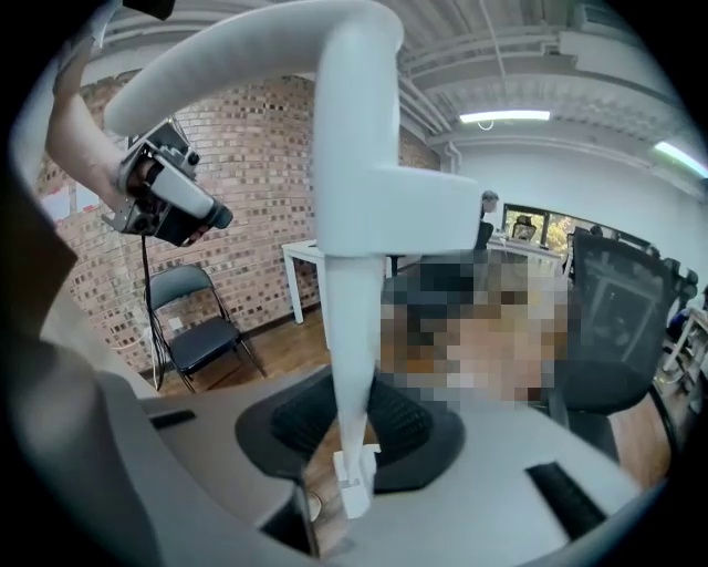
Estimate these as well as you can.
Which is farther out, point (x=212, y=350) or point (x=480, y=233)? point (x=480, y=233)
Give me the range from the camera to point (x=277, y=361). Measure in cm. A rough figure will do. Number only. 113
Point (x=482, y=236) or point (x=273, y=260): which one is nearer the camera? point (x=482, y=236)
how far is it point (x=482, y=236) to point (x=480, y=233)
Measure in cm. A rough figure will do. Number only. 4
